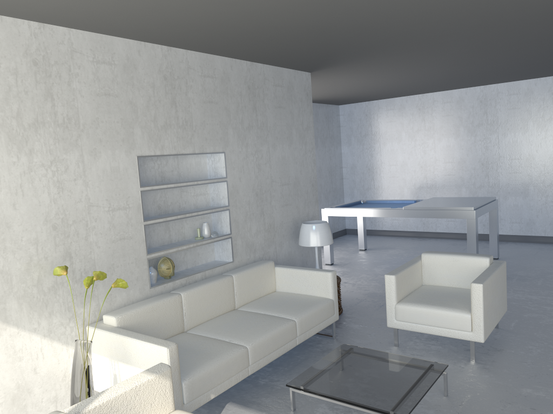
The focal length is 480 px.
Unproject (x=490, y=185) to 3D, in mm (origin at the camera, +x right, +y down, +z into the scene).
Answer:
(3437, -343, 7706)

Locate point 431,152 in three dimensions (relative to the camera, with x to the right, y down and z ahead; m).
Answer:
(2.66, -0.94, 8.20)

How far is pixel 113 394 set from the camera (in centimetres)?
214

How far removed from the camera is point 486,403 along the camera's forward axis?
295 cm

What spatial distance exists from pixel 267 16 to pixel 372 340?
269 cm

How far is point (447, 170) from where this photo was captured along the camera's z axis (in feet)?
26.5

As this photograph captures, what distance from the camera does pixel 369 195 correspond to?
8993 millimetres

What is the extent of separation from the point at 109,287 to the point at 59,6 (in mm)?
1777

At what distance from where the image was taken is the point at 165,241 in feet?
13.0

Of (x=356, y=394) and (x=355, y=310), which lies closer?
(x=356, y=394)

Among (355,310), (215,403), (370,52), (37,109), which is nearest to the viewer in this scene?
(37,109)

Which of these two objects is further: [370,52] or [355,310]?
[355,310]

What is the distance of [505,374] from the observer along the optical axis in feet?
10.8

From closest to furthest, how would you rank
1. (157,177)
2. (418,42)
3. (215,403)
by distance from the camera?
(215,403) → (157,177) → (418,42)

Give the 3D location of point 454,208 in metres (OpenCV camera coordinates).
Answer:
(2.14, 0.02, 5.74)

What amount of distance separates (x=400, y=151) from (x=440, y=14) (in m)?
5.32

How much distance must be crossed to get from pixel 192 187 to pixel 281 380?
177 cm

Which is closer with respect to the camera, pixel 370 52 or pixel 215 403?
pixel 215 403

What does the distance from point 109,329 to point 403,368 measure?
74.2 inches

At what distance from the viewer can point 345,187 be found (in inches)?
365

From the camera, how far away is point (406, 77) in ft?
20.1

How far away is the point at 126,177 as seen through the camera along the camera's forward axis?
339cm

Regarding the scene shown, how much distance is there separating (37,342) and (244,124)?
97.4 inches
